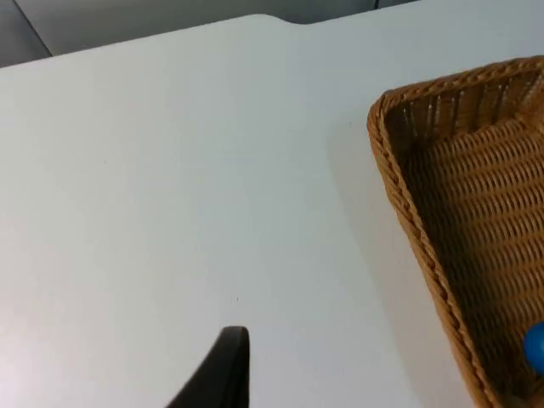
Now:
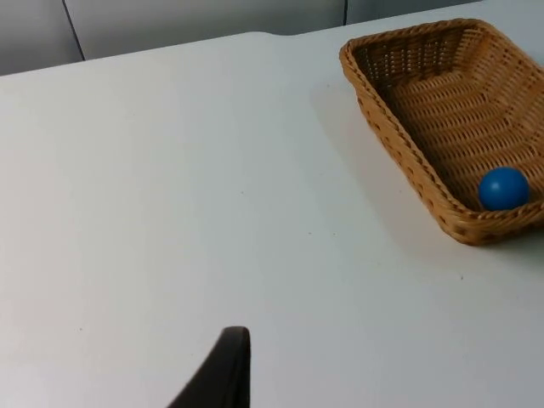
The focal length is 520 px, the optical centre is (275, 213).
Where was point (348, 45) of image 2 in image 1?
[380, 106]
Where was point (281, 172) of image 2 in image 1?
[285, 276]
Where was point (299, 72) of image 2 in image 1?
[315, 97]
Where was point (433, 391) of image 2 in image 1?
out of view
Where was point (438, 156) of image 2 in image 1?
[478, 266]
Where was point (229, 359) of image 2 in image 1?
on the gripper
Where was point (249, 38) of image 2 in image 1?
[253, 26]
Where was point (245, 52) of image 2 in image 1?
[247, 52]
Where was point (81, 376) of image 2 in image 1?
out of view
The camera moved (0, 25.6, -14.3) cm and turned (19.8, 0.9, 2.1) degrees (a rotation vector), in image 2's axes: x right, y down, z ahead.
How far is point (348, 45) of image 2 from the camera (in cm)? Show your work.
Same point in image 1: (380, 106)
Lens distortion: small
With the camera's turn undone = (380, 106) rotated by (-19.8, -0.9, -2.1) degrees = (370, 284)
Disparity in y = 284 - 45 = 239 px
Pixels from centre = 284 - 213 = 71 px
Depth = (focal length · move down - pixels from centre · move ahead) / disparity = (520 · 25.6 - 71 · (-14.3)) / 239 = (13312 - (-1015.3)) / 239 = 14327.3 / 239 = 59.9 cm
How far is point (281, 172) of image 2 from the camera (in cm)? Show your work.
Same point in image 1: (285, 276)
Lens distortion: small
With the camera's turn undone = (285, 276) rotated by (-19.8, -0.9, -2.1) degrees = (284, 474)
Disparity in y = 474 - 172 = 302 px
Pixels from centre = 474 - 213 = 261 px
Depth = (focal length · move down - pixels from centre · move ahead) / disparity = (520 · 25.6 - 261 · (-14.3)) / 302 = (13312 - (-3732.3)) / 302 = 17044.3 / 302 = 56.4 cm
